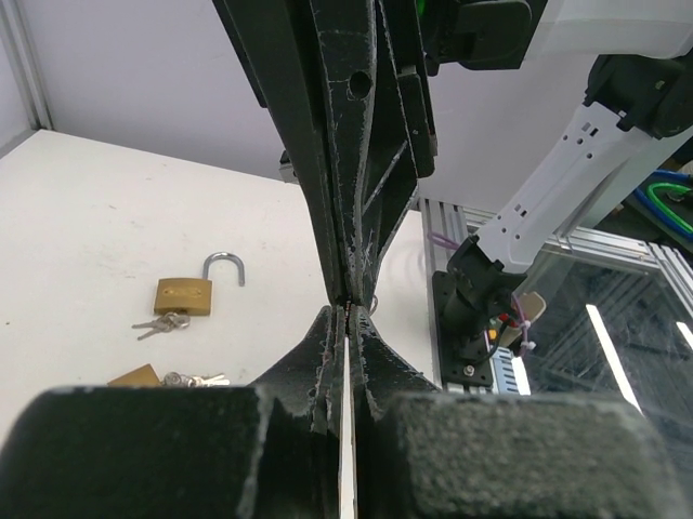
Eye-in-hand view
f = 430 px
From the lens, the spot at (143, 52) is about 0.692 m away.
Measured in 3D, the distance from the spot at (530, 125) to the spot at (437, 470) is 0.808 m.
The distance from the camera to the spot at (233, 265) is 0.611 m.
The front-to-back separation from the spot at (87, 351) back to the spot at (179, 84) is 0.251 m.
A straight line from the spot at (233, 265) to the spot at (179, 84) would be 0.353 m long.
